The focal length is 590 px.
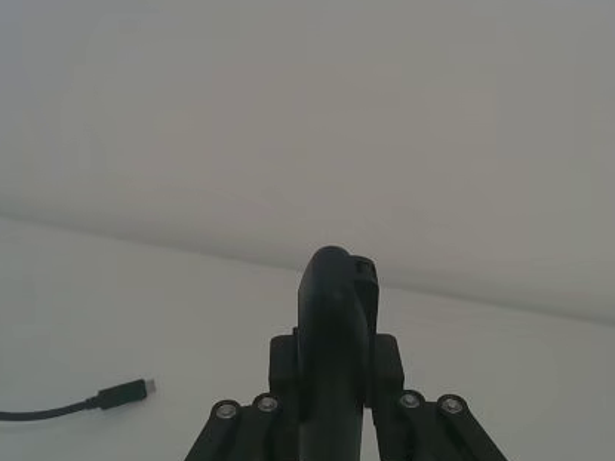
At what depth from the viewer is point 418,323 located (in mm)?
380

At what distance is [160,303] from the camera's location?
0.43 metres

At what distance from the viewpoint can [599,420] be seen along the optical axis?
29.7 centimetres

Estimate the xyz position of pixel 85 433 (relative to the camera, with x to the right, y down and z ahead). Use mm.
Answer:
(-124, 114, 324)

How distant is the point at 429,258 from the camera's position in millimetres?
471

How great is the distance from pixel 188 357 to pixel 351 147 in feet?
0.66

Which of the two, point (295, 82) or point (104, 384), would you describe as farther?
point (295, 82)

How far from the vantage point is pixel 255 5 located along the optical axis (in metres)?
0.44

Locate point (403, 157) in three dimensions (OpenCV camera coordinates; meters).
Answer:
(0.073, -0.055, 0.442)

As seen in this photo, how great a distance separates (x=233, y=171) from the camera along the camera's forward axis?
50.9 cm

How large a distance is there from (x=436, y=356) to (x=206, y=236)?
0.895 feet

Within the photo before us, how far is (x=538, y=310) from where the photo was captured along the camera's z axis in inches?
17.69

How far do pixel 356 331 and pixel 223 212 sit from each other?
1.295ft

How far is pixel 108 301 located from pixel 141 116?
180 millimetres

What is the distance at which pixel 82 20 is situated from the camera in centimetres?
51.0

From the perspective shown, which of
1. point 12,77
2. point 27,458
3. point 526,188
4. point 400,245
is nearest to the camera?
point 27,458

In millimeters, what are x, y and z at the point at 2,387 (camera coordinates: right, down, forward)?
(-191, 99, 362)

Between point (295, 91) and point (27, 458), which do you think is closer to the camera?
point (27, 458)

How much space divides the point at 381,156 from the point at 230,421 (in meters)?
0.34

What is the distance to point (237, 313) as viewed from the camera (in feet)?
1.34

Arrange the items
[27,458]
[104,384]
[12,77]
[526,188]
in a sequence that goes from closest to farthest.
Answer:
[27,458]
[104,384]
[526,188]
[12,77]

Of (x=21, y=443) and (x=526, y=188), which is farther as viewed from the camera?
(x=526, y=188)

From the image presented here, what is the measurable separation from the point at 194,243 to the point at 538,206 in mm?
308
